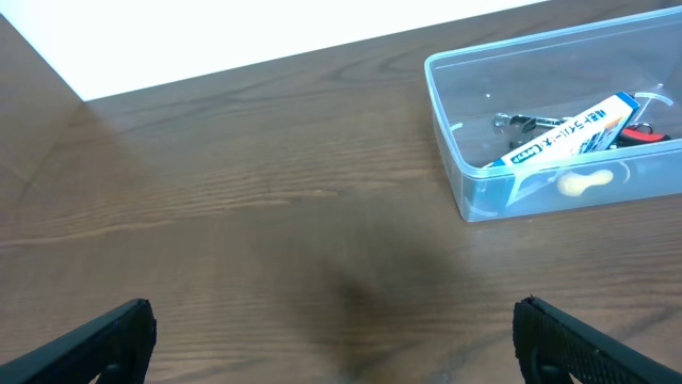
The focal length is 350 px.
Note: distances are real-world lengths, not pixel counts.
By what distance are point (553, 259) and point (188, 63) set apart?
675 millimetres

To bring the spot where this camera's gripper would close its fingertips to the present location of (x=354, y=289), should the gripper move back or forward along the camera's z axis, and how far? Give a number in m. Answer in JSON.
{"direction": "forward", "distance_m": 0.257}

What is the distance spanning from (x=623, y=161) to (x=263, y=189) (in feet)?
1.257

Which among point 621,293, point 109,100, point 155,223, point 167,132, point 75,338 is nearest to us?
point 75,338

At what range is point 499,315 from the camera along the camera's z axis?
311 millimetres

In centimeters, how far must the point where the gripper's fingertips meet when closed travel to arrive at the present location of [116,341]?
5.3

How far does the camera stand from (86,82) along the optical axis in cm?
67.7

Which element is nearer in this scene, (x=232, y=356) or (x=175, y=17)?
(x=232, y=356)

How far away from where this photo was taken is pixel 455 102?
0.444m

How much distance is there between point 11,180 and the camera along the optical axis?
1.800 ft

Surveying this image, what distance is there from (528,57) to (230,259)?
0.419 m

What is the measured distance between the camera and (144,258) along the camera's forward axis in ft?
1.399

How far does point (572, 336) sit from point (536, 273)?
0.297 m

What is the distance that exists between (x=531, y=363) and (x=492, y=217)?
303 mm

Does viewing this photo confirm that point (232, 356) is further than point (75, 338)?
Yes

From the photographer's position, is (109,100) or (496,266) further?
(109,100)

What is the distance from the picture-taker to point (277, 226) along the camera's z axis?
0.419 m

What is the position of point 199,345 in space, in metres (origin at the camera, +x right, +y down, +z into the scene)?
(-0.145, 0.154, 0.347)

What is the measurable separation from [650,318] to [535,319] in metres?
0.308

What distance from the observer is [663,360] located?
0.268 meters

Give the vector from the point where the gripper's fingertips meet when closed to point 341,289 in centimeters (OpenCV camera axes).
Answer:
(-0.1, 6.6, 26.0)

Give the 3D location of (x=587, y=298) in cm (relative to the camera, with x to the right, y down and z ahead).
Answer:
(21.8, 9.4, 30.6)

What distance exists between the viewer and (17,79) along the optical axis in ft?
1.911

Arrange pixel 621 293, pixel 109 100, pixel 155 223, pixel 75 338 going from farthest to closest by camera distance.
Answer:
pixel 109 100 → pixel 155 223 → pixel 621 293 → pixel 75 338

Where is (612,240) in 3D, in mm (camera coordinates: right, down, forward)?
(261, 47, 332)

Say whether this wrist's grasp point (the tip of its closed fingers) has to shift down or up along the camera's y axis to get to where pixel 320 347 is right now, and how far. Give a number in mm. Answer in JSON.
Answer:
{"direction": "down", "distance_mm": 112}

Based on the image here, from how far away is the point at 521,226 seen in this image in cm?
35.9
